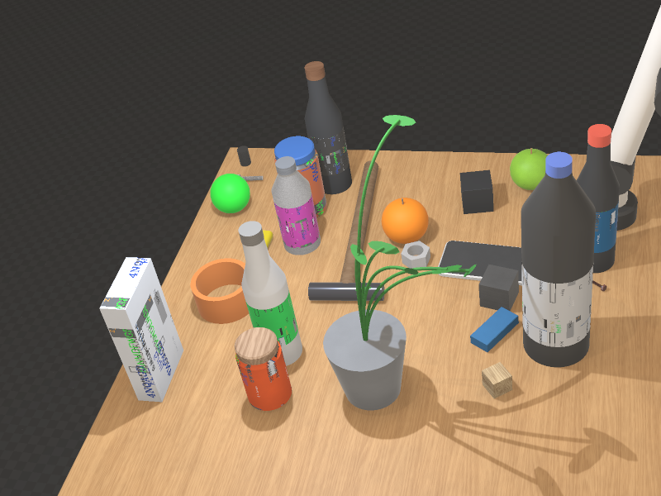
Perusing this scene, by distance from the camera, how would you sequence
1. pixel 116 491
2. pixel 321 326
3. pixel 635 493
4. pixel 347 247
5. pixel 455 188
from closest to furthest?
pixel 635 493 < pixel 116 491 < pixel 321 326 < pixel 347 247 < pixel 455 188

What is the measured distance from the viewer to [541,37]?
328.5cm

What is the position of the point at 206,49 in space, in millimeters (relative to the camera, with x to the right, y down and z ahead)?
(-455, -728, 3556)

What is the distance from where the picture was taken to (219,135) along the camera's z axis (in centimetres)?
311.8

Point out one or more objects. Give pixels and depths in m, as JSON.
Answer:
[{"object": "box", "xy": [142, 328], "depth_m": 1.273}, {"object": "hammer", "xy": [348, 274], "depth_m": 1.444}]

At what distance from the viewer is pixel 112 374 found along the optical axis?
2.40 m

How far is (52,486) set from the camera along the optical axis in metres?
2.17

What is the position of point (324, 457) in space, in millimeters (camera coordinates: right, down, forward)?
(-8, 266, 1234)

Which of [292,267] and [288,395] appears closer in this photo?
[288,395]

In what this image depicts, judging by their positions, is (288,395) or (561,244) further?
(288,395)

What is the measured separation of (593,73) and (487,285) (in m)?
1.93

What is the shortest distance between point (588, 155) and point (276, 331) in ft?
1.58

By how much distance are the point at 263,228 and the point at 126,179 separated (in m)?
1.52

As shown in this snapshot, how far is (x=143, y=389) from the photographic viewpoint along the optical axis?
1.33m

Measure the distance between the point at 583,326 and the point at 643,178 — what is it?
0.41 metres

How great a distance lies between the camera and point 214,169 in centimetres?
298.5

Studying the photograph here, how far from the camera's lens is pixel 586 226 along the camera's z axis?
1140 millimetres

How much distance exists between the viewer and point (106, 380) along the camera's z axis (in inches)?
93.84
